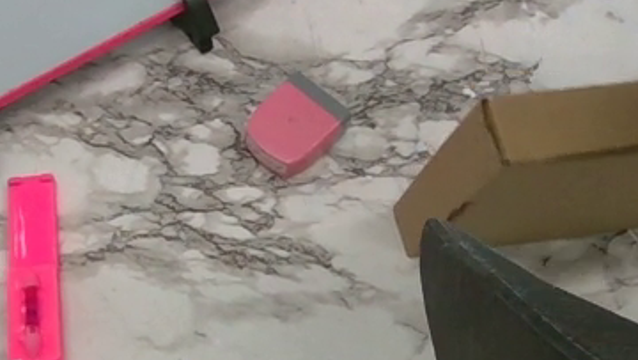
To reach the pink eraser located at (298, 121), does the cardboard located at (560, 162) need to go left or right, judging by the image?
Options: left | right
left
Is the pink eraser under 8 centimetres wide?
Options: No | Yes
Yes
